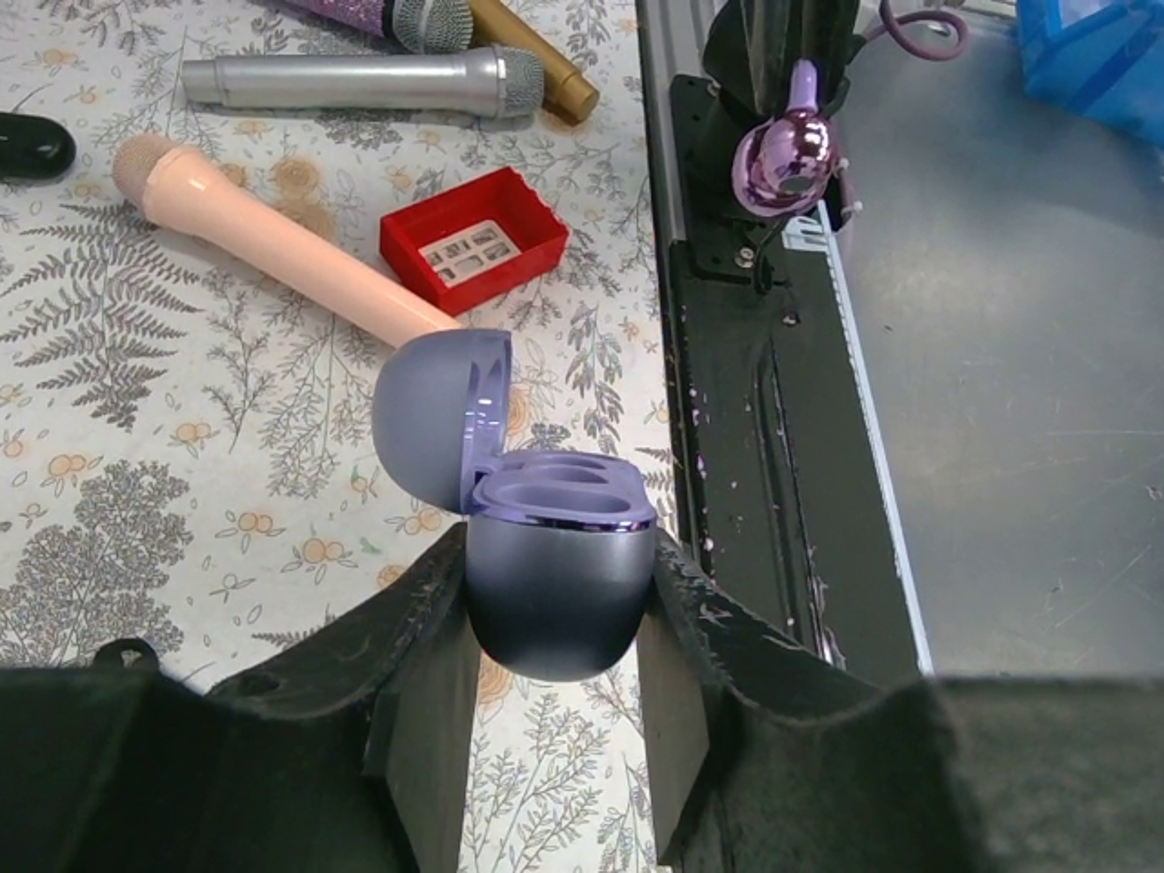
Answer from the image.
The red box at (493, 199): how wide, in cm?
about 7.5 cm
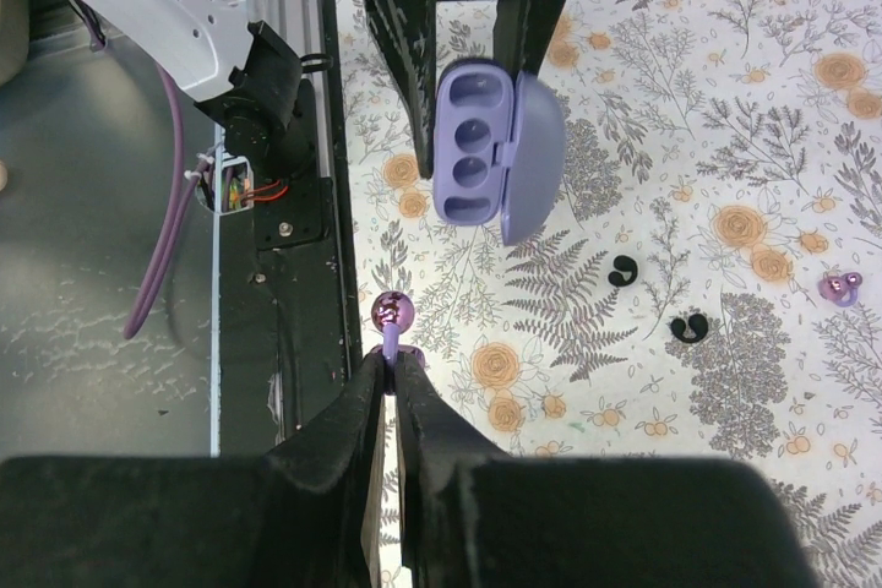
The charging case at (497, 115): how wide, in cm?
about 4.7 cm
